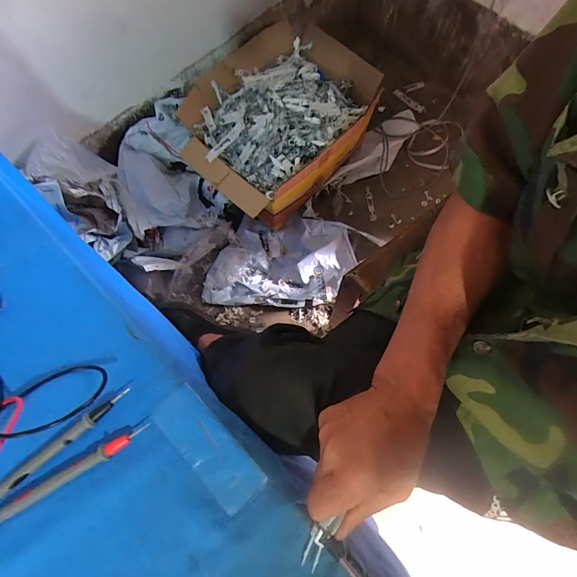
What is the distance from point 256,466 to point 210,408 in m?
0.066

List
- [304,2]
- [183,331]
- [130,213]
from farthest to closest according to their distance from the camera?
1. [304,2]
2. [130,213]
3. [183,331]

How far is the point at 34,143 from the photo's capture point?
2.543ft

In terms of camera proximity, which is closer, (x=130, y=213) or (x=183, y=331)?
(x=183, y=331)

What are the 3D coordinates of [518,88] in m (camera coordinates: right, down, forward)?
(0.175, -0.153, 0.243)

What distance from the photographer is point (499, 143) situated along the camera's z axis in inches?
10.94

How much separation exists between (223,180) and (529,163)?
730 mm

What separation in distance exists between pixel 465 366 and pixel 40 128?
89.8 centimetres

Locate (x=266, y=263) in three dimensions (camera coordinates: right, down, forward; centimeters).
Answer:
(-6.1, -7.8, 102.9)

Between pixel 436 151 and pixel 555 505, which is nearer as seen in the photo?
pixel 555 505

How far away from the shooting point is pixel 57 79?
29.15 inches

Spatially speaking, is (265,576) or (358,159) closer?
(265,576)

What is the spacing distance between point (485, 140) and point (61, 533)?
0.491 meters

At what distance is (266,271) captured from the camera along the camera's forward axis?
1025 millimetres

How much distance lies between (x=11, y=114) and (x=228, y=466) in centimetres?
79.1

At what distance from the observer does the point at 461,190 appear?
0.309 m

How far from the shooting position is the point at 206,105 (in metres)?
0.863

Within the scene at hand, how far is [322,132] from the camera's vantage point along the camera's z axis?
0.863 m

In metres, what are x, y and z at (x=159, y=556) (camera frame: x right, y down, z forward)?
(-0.104, 0.218, 0.302)

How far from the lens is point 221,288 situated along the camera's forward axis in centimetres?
100.0

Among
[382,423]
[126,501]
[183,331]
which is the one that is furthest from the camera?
[183,331]

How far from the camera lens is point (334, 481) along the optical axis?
27.5cm

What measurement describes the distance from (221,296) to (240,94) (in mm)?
544
